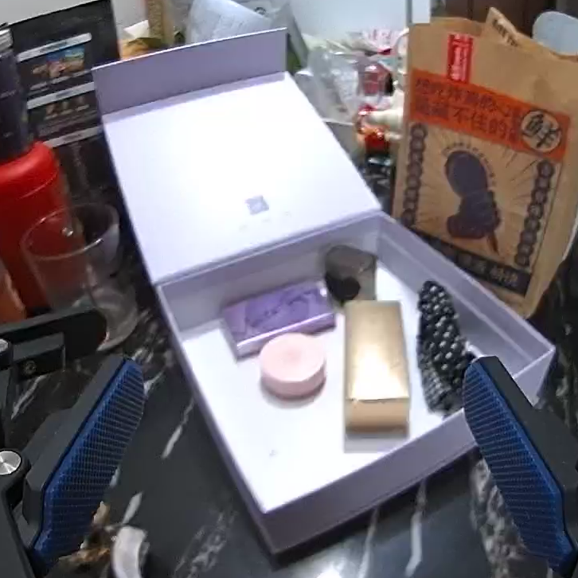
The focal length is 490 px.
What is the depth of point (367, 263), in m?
0.417
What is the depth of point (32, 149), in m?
0.414
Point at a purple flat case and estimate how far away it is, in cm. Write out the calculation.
Position in the image: (279, 316)
Edges: (227, 333), (328, 298)
Apparent size = sqrt((328 - 227)^2 + (333 - 298)^2) = 107 px
Actual size: about 9.2 cm
Depth = focal length * actual size / apparent size = 490 * 9.2 / 107 = 42.1 cm
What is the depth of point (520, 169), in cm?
35.5
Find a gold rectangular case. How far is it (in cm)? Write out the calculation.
Position in the image: (376, 368)
Edges: (344, 368), (407, 367)
Apparent size = sqrt((407 - 344)^2 + (368 - 367)^2) = 63 px
Actual size: about 4.3 cm
Depth = focal length * actual size / apparent size = 490 * 4.3 / 63 = 33.4 cm
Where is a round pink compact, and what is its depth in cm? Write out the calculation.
Position in the image: (292, 365)
Edges: (260, 371), (325, 364)
Apparent size = sqrt((325 - 260)^2 + (371 - 364)^2) = 65 px
Actual size: about 4.9 cm
Depth = focal length * actual size / apparent size = 490 * 4.9 / 65 = 36.9 cm
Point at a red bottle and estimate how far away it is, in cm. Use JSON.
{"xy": [12, 201], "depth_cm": 38.9}
